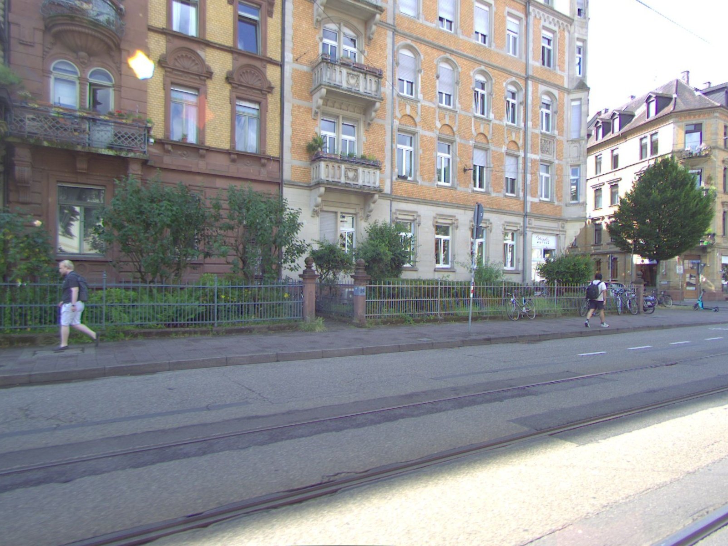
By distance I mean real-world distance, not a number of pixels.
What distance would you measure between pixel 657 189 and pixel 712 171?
56.0 feet

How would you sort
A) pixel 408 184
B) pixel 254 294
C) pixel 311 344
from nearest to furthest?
pixel 311 344 < pixel 254 294 < pixel 408 184

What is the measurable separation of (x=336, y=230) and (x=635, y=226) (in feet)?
64.2

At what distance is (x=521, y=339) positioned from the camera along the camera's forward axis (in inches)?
479

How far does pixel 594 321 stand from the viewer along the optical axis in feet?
51.2

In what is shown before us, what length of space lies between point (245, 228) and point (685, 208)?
26.2m

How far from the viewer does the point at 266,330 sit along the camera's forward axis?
1096 cm

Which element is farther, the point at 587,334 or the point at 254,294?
the point at 587,334

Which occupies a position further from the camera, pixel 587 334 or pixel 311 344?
pixel 587 334

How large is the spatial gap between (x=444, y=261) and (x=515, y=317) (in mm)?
7834

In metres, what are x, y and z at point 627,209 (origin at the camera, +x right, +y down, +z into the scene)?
(16.38, -3.77, 28.71)

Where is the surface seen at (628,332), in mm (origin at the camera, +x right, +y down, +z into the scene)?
(7720, 1691, 13450)

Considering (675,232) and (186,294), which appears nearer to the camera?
(186,294)

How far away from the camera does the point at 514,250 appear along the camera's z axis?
25.9 m

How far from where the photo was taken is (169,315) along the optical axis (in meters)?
10.4

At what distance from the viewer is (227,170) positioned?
16.7m

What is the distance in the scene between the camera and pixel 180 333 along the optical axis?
401 inches

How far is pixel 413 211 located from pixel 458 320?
28.6 feet

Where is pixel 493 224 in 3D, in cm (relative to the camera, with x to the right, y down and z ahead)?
(703, -255, 2480)

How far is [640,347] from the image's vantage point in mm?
10324

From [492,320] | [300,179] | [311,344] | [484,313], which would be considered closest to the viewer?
[311,344]

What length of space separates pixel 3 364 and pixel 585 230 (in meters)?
53.2

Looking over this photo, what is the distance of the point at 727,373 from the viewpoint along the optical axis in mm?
7597
